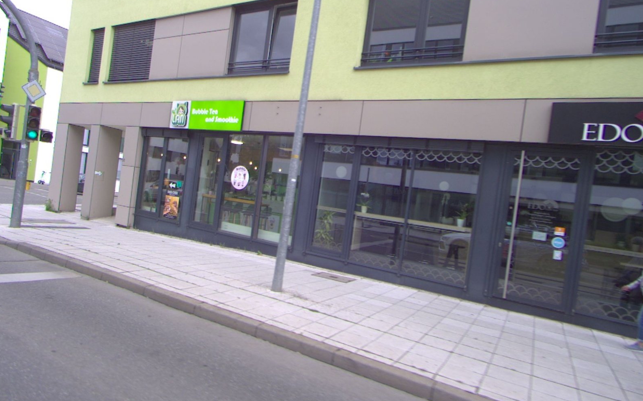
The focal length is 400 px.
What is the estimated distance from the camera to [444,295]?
26.1 feet

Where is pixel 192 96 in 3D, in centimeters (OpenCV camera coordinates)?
(-370, -288, 1129)

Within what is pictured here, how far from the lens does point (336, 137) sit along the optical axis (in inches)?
359

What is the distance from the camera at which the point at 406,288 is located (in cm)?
823

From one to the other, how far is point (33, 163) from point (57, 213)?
27.5 metres

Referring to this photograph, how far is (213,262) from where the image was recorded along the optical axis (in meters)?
8.10

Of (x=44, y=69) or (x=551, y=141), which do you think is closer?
(x=551, y=141)

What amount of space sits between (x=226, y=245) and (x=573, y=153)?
801 centimetres

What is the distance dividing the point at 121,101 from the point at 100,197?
335cm

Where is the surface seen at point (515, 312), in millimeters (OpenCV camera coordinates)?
(3465, 1923, 7365)

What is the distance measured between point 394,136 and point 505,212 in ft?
8.33

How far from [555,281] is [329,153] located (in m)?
5.84

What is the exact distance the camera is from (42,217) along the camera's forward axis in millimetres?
12512

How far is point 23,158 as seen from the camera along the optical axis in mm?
40814

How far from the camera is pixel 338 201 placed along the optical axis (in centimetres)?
1132

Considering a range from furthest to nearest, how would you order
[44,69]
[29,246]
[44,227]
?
[44,69]
[44,227]
[29,246]

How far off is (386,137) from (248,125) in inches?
148

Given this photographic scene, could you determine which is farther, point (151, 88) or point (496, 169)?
point (151, 88)

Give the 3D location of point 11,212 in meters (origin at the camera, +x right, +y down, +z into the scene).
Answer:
(-10.08, 0.36, 12.45)

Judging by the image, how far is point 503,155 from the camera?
25.0 feet

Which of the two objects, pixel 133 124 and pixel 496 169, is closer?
pixel 496 169

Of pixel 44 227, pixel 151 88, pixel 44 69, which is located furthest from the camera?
pixel 44 69

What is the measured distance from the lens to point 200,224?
1118 centimetres
